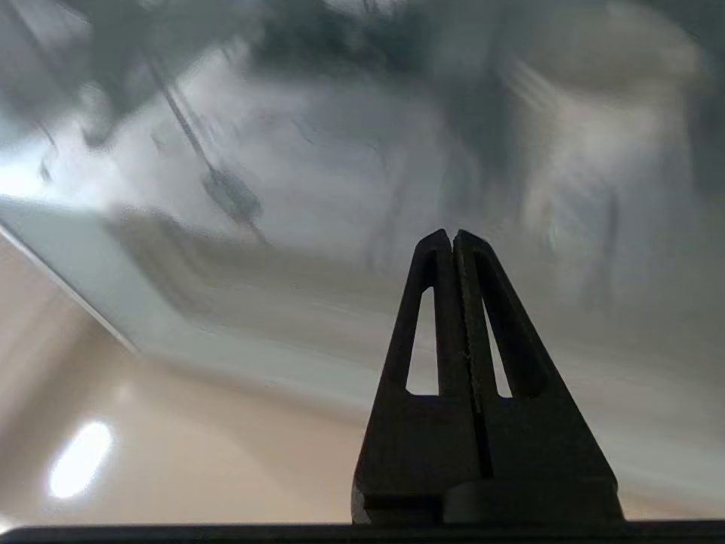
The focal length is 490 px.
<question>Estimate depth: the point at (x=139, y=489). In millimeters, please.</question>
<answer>278 mm</answer>
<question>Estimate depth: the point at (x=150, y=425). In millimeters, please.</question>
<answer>299 mm</answer>
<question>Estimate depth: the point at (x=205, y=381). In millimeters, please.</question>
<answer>312 mm</answer>
